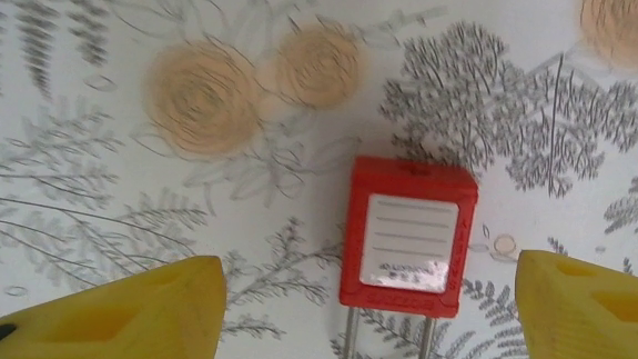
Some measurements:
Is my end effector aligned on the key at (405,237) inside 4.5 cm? Yes.
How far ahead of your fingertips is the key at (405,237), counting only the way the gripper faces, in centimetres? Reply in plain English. The key at (405,237) is 3.4 cm ahead.
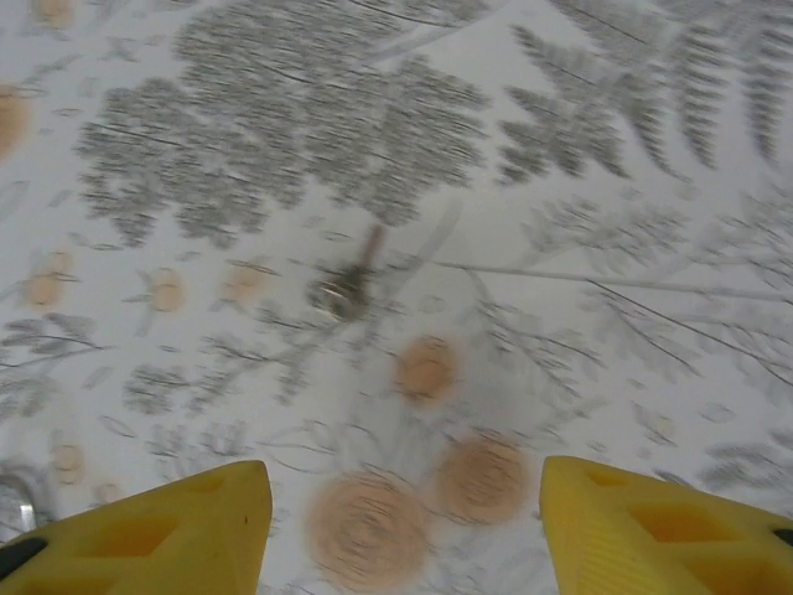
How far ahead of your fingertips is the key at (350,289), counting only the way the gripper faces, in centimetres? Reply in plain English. The key at (350,289) is 7.6 cm ahead.
